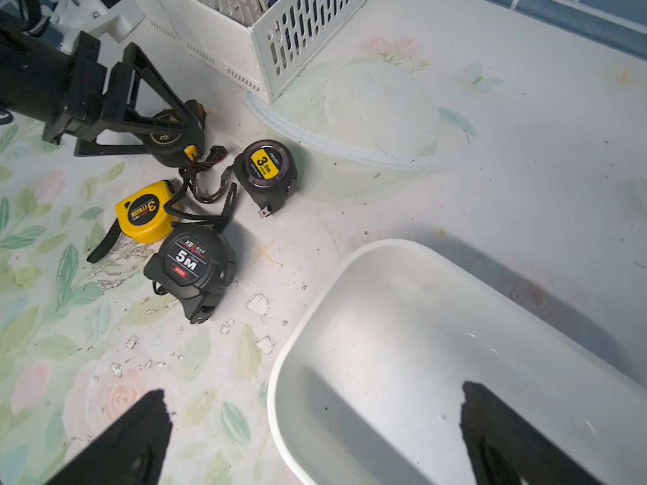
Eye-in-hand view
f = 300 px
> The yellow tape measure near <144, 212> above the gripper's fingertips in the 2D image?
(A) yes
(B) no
(A)
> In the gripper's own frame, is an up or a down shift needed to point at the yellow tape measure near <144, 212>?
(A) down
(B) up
(A)
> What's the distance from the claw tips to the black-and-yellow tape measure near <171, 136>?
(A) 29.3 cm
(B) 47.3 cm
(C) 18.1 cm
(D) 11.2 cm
(A)
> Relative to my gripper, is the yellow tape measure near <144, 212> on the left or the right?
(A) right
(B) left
(B)
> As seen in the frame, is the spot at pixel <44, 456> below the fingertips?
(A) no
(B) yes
(B)
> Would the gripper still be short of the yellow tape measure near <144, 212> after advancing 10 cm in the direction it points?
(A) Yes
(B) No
(A)
